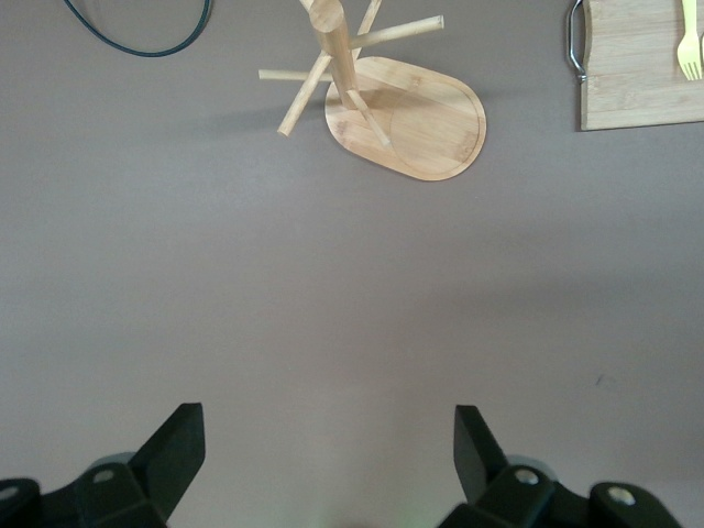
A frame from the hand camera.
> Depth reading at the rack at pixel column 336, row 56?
0.35 metres
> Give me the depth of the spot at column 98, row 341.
0.65 metres
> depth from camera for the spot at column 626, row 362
0.62 metres
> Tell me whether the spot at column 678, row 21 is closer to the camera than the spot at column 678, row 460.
yes
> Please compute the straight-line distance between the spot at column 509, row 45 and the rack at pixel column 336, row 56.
0.32 metres
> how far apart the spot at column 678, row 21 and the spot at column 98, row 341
0.91 metres
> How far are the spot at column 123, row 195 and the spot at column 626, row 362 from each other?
0.77 metres
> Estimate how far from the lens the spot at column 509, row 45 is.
0.56 metres
